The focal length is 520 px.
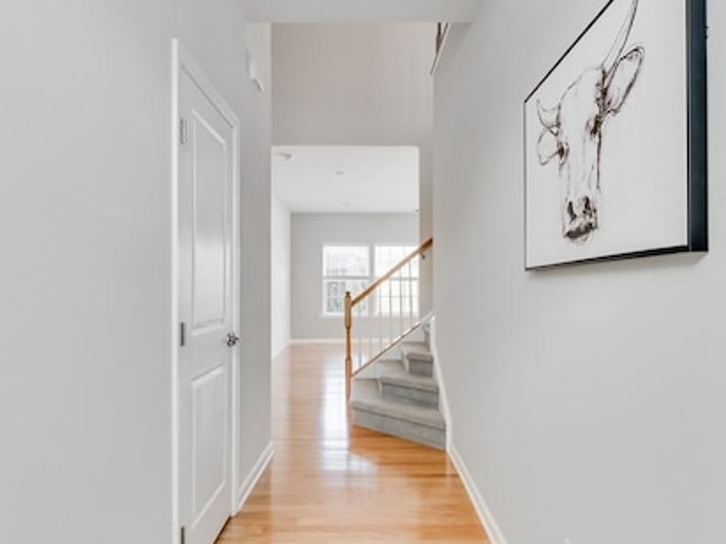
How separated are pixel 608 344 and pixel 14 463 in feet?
4.22

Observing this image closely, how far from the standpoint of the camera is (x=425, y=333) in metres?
4.68

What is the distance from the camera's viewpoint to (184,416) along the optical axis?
1864mm

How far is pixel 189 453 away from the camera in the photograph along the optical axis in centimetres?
192

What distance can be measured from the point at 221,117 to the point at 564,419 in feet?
6.04

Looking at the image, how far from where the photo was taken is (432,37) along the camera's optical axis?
18.8ft

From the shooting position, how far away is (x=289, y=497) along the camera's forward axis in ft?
9.04

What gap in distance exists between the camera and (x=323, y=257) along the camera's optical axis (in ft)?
34.6

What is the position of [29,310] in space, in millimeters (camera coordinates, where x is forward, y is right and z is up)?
(1010, -643, -76)

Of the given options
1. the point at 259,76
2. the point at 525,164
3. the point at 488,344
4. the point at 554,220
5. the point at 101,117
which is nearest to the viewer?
the point at 101,117

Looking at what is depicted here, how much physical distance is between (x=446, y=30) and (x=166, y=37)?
2.32 meters

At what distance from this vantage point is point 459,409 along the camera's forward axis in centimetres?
316

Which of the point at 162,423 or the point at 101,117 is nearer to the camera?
the point at 101,117

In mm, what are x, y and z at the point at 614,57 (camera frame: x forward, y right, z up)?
(1185, 566, 482)

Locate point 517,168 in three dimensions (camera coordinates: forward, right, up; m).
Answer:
(2.00, 0.59, 0.39)

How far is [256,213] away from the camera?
3053 millimetres

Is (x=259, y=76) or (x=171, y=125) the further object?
(x=259, y=76)

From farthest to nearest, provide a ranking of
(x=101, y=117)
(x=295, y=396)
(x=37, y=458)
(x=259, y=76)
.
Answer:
(x=295, y=396)
(x=259, y=76)
(x=101, y=117)
(x=37, y=458)

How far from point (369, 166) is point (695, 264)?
19.3ft

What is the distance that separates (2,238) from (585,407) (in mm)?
1377

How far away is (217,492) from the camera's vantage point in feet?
7.48

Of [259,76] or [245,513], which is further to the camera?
[259,76]

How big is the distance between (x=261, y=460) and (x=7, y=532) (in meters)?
2.30
